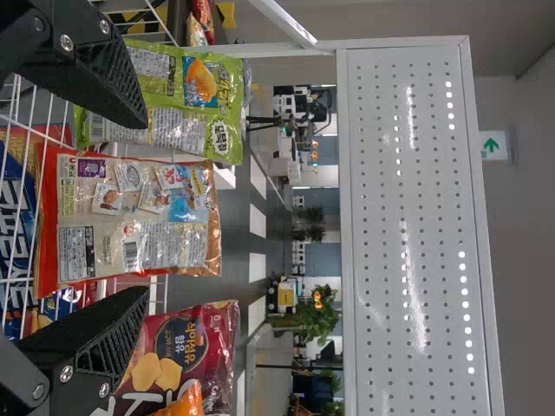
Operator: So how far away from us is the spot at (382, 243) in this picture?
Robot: around 45 cm
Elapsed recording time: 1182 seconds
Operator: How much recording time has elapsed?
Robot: 1182 seconds
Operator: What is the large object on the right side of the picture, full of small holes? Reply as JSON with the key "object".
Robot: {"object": "white perforated metal panel"}
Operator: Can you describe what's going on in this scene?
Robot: A dark two-fingered gripper reaches toward colorful snack bags on a white wire rack, and the view is turned sideways. Beside the rack is a white perforated panel, and behind it is an indoor space with a grey floor, plants and some equipment.
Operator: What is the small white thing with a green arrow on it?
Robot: It looks like an exit sign mounted near the wall or ceiling.
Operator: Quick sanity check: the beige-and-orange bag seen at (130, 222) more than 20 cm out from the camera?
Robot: yes
